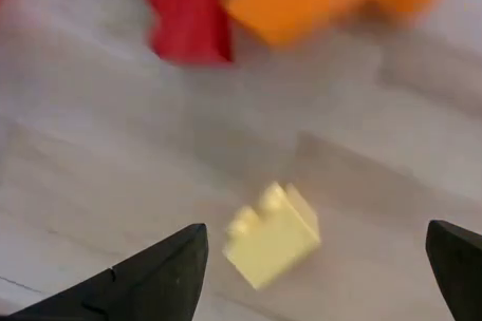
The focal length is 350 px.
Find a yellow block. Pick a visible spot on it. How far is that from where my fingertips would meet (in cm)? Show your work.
Where the fingertips would meet: pixel (327, 241), depth ≈ 10.9 cm
Yellow block: pixel (275, 237), depth ≈ 12.6 cm
Forward = object depth - fingertip depth = 12.6 - 10.9 = 1.7 cm
Right of the fingertips ≈ -1.7 cm
Down from the fingertips ≈ 0.1 cm
Distance = sqrt(forward^2 + right^2 + down^2) = sqrt(1.7^2 + (-1.7)^2 + 0.1^2) = 2.4 cm
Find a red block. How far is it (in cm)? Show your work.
Position in the image: (190, 35)
Edges: (154, 29), (228, 29)
Apparent size = 228 - 154 = 74 px
Real size ≈ 2.4 cm
Depth = focal length * real size / apparent size = 350 * 2.4 / 74 = 11.4 cm
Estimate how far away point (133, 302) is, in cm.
6.5
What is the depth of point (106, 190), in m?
0.157
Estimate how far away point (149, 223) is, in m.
0.160
